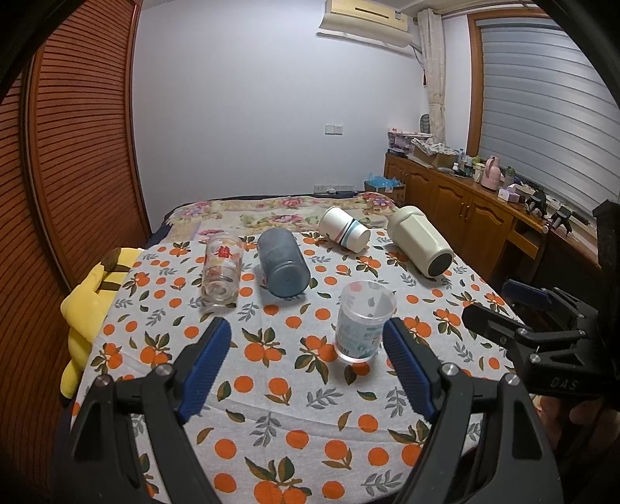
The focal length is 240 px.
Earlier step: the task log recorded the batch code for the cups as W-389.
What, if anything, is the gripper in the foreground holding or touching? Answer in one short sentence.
The gripper does not appear to be holding anything.
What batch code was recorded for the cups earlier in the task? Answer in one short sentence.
The batch code recorded for the cups was W-389.
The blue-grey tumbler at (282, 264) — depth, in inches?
12.5 inches.
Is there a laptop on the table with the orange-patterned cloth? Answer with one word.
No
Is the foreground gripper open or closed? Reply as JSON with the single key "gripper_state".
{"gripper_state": "open"}
